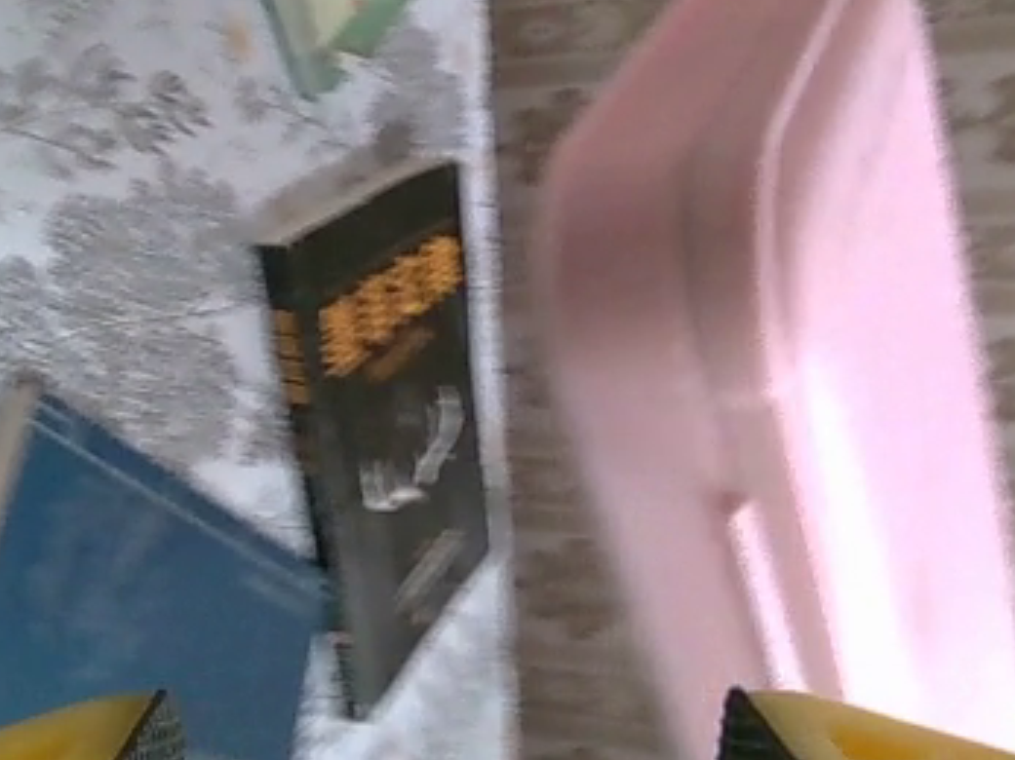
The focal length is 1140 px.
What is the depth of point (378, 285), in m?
0.475
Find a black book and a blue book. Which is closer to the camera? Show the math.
Black book: at (367, 255), depth ≈ 46.6 cm
Blue book: at (92, 583), depth ≈ 32.1 cm
Comparison: 32.1 < 46.6
Closer: blue book
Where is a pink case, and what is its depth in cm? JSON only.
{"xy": [756, 311], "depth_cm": 10.4}
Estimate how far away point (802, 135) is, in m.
0.114
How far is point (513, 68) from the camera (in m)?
0.710
